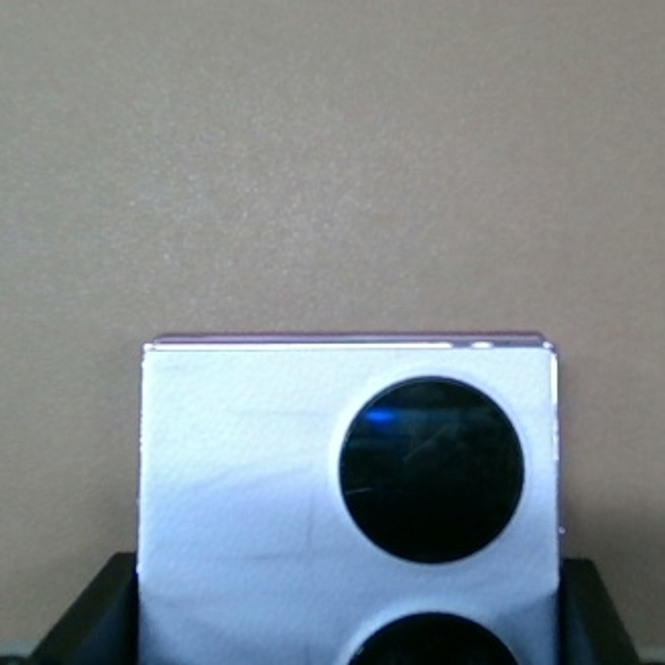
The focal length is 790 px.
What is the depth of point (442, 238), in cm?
16.3
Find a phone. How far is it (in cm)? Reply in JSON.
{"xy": [348, 480], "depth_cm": 14.1}
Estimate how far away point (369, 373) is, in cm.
14.2
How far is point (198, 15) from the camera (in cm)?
16.8
